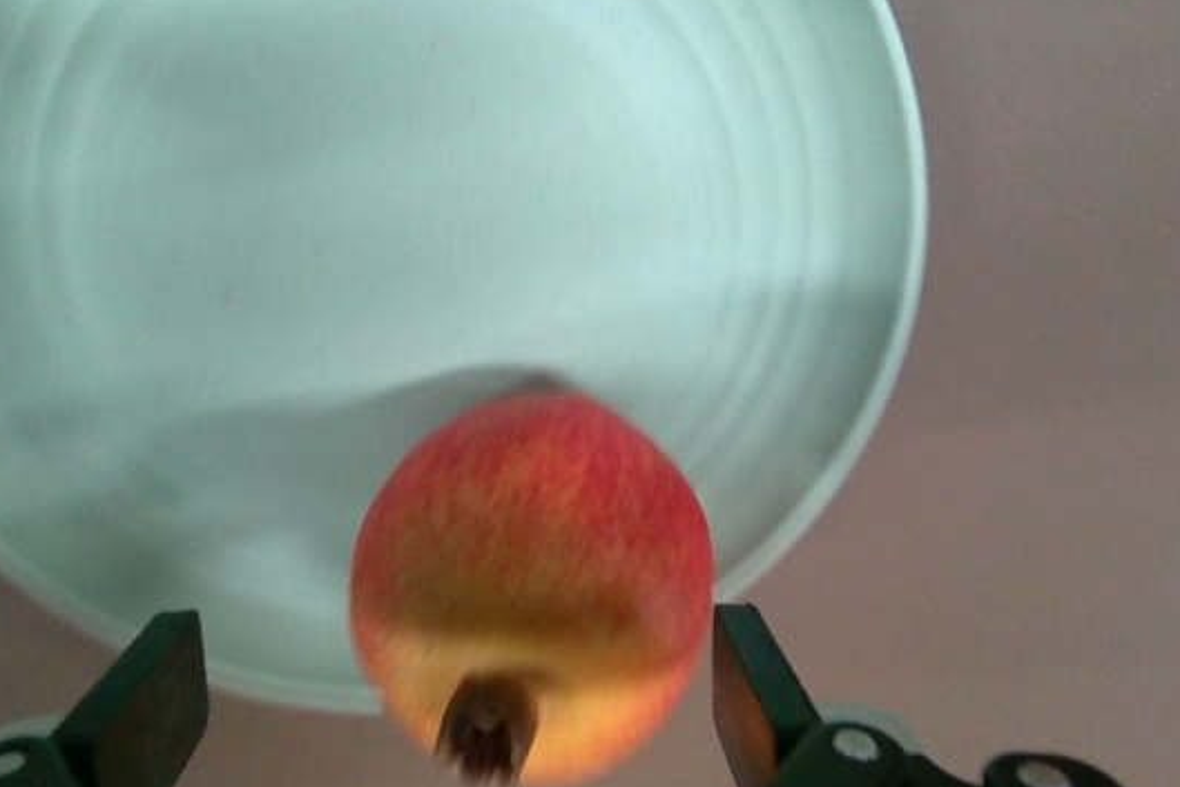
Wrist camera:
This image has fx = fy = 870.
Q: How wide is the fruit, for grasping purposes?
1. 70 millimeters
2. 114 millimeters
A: 1
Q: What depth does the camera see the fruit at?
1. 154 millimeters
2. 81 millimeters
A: 1
